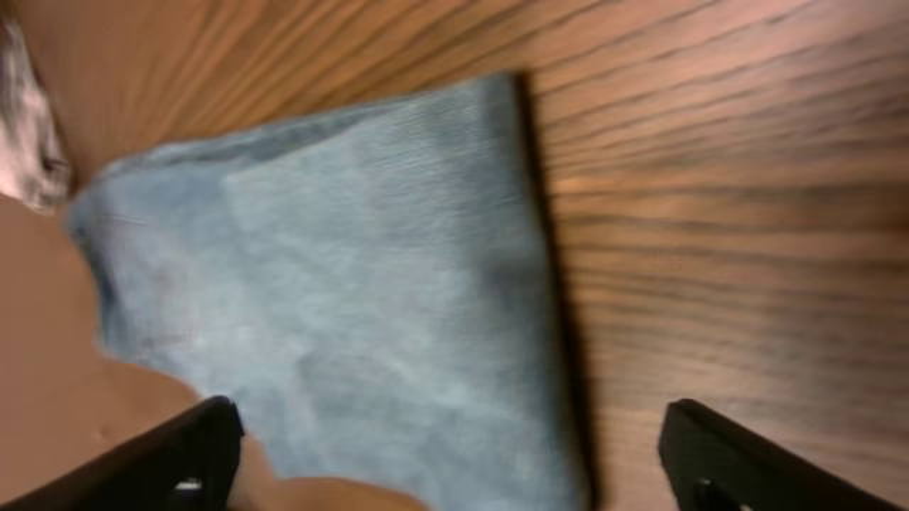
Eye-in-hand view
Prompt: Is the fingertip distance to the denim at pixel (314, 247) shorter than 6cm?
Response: no

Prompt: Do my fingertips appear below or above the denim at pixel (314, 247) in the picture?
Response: below

